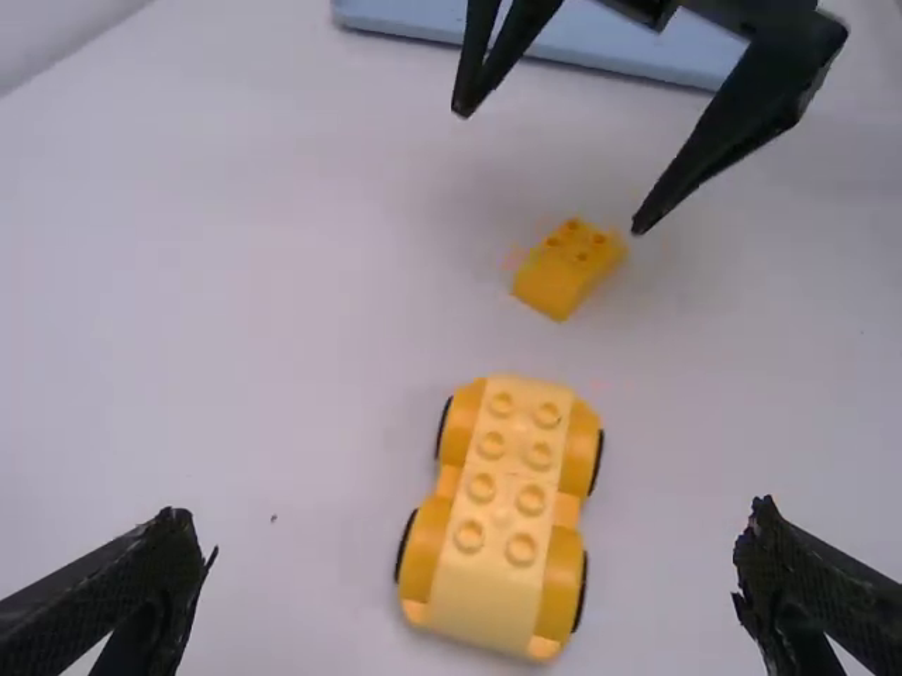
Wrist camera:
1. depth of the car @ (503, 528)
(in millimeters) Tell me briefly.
The distance from the camera to the car @ (503, 528) is 169 mm.
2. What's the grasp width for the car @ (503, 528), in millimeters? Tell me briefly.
Edge to edge, the car @ (503, 528) spans 53 mm.
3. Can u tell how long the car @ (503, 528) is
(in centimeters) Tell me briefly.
The estimated length of the car @ (503, 528) is 9.0 cm.
